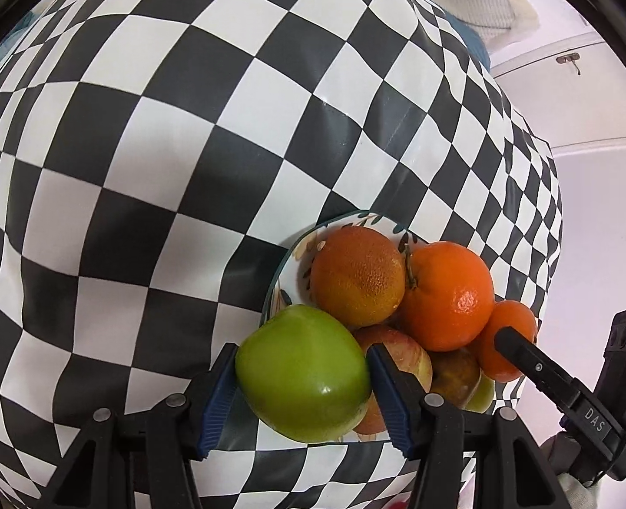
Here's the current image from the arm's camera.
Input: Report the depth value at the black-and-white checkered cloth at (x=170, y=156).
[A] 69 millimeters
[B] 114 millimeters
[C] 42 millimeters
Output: B
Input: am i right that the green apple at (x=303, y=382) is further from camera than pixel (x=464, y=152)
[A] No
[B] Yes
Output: A
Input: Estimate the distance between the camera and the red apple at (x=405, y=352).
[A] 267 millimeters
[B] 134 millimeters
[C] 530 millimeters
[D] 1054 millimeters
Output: B
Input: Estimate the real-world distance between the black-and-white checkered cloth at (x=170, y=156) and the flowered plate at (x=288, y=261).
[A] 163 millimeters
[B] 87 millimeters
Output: B
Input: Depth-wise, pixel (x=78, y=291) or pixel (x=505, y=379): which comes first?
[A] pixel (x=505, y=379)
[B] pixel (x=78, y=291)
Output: B
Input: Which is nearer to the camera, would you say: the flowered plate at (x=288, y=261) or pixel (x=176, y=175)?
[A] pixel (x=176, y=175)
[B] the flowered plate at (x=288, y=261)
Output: A
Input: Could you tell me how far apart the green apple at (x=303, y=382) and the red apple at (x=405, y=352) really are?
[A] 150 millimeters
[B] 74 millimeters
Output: B
